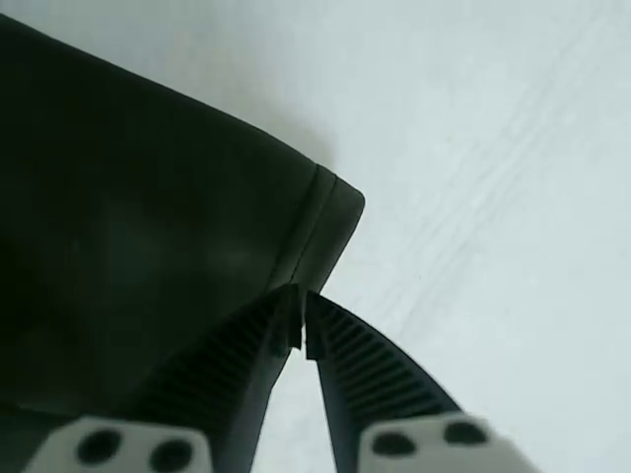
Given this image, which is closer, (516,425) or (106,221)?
(106,221)

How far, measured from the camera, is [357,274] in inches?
6.83

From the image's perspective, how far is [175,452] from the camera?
2.84 inches

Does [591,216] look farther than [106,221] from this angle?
Yes

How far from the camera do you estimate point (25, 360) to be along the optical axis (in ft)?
0.50

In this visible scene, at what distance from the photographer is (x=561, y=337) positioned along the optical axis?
0.640 ft

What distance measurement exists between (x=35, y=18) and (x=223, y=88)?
0.196 ft

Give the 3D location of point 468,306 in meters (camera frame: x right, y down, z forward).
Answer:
(0.059, 0.029, 0.185)

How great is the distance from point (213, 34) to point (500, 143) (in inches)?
4.34

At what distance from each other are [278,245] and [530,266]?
0.11 metres

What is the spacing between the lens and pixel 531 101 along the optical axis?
0.17m

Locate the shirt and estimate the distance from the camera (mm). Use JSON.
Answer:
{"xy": [128, 228], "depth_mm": 146}

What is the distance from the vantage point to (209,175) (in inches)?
5.69

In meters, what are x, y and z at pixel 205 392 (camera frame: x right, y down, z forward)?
(-0.024, 0.031, 0.090)

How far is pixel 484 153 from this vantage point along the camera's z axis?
170 millimetres

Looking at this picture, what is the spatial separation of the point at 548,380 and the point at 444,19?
0.519 feet

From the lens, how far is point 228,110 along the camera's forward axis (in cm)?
15.2

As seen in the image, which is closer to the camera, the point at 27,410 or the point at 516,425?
the point at 27,410
